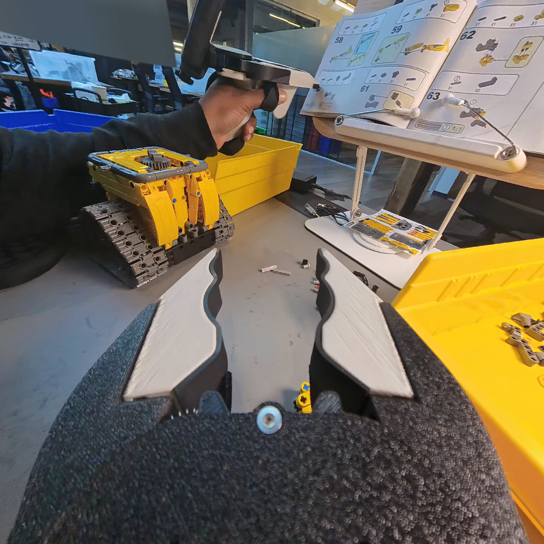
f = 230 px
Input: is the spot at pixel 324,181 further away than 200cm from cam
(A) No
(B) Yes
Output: (B) Yes
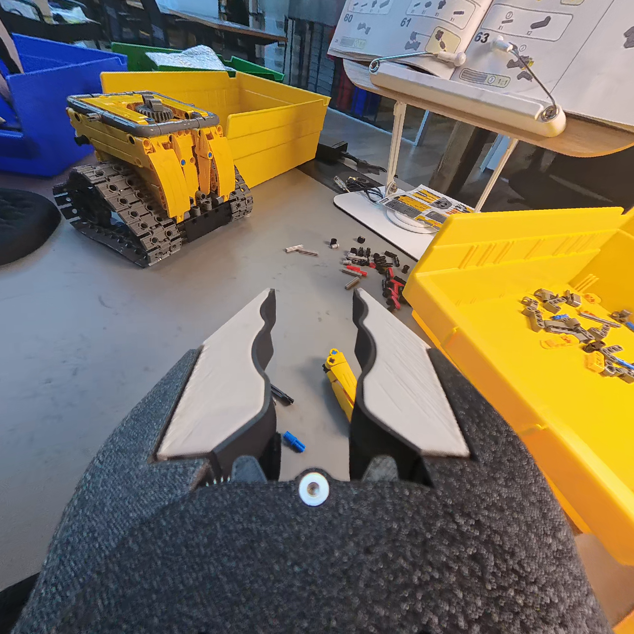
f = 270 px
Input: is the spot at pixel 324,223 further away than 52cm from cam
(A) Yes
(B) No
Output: (B) No
